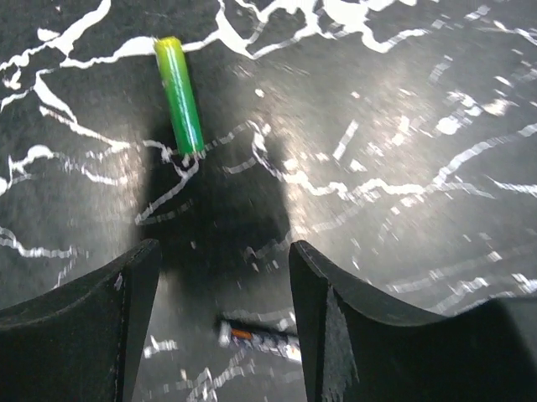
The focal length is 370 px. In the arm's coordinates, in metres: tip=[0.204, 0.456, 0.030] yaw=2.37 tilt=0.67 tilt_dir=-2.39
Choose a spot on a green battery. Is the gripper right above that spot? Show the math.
Green battery: pixel (168, 46)
Spot straight below the gripper: (222, 239)
Offset right in the picture ≈ -0.019 m
Offset up in the picture ≈ 0.077 m
Picture right, in the arm's axes = (cos(yaw), sin(yaw)) = (cos(2.37), sin(2.37)) = (-0.717, 0.697)
Picture up, in the arm's axes = (-sin(yaw), cos(yaw)) = (-0.697, -0.717)
Move = offset right × picture right + offset up × picture up = -0.019 × (-0.717, 0.697) + 0.077 × (-0.697, -0.717) = (-0.040, -0.068) m
New position = tip + move = (0.204, 0.456) + (-0.040, -0.068) = (0.164, 0.388) m
Length of the move = √((-0.040)² + (-0.068)²) = 0.079 m
Lined up (within 0.02 m)? 0.079 ≥ 0.02, so no
